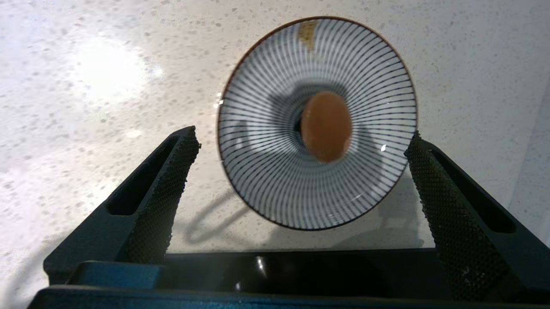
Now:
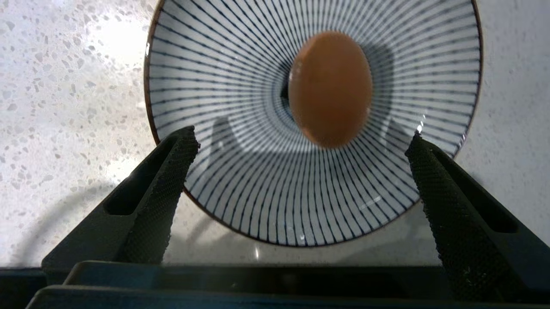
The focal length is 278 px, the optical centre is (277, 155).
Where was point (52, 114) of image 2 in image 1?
[151, 144]
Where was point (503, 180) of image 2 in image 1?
hidden
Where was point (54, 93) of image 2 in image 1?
[155, 131]
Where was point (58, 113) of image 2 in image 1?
[155, 143]
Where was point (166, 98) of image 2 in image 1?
[227, 133]
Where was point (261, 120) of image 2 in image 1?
[281, 145]
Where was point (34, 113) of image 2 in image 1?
[141, 143]
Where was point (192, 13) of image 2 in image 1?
[243, 81]
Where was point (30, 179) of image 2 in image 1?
hidden
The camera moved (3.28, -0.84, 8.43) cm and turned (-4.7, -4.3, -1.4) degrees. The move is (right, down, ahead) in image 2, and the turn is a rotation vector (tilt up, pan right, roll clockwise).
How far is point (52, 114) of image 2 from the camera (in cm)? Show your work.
In image 1: (151, 144)
Lens distortion: small
With the camera's turn undone = (151, 144) rotated by (4.7, 4.3, 1.4) degrees = (175, 119)
Shift in x = 175 - 52 = 123 px
Pixels from centre = 175 - 277 = -102 px
Depth = (focal length · move right - pixels from centre · move ahead) / shift = (278 · 3.28 - (-102) · 8.43) / 123 = (911.84 - (-859.86)) / 123 = 1771.7 / 123 = 14.4 cm
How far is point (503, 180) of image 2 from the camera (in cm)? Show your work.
In image 1: hidden, so can't triangulate
Depth ≈ 21.2 cm
